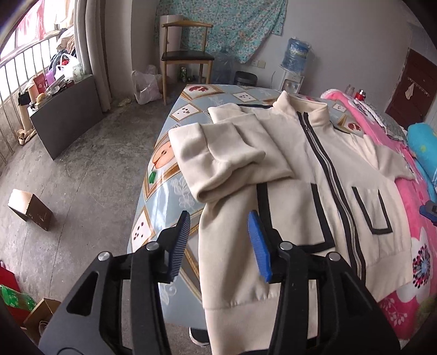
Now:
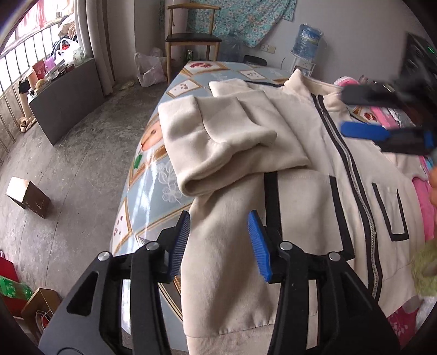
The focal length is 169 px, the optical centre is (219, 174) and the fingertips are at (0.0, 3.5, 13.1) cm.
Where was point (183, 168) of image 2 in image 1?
[195, 182]
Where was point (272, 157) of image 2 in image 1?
[262, 171]
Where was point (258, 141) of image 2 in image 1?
[251, 160]
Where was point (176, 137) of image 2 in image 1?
[188, 158]
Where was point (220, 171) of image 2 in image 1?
[224, 183]
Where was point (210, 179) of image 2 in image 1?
[216, 190]
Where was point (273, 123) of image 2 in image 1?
[263, 143]
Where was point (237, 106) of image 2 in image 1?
[233, 130]
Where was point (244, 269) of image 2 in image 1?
[247, 254]
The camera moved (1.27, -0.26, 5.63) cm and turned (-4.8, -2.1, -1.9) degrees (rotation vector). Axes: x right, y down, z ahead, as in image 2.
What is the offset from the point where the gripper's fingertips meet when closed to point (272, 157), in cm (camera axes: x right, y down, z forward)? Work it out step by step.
In image 1: (262, 171)
Lens distortion: small
Without the rotation = (262, 171) rotated by (4.8, 2.1, 1.9) degrees = (269, 158)
Shift in x = 269 − 272 = -3 px, too small to triangulate
Estimated depth ≈ 19.5 cm
Right of the camera ≈ 6.3 cm
Down from the camera ≈ -2.0 cm
From the fingertips = (right, down, depth) − fingertips = (6.3, -2.0, 19.5) − (0.0, 3.5, 13.1) = (6.3, -5.5, 6.4) cm
Between the fingers? no
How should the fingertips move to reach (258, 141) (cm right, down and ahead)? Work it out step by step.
In image 1: (251, 160)
Lens distortion: small
Without the rotation = (251, 160) rotated by (4.8, 2.1, 1.9) degrees = (259, 147)
Shift in y = 147 − 141 = 6 px, too small to triangulate
Estimated depth ≈ 18.4 cm
Right of the camera = (x − centre x) × depth / focal length = (258 − 219) × 18.4 / 169 = 4.2 cm
Down from the camera = (y − centre y) × depth / focal length = (141 − 174) × 18.4 / 169 = -3.6 cm
From the fingertips = (right, down, depth) − fingertips = (4.2, -3.6, 18.4) − (0.0, 3.5, 13.1) = (4.2, -7.1, 5.3) cm
Between the fingers? no
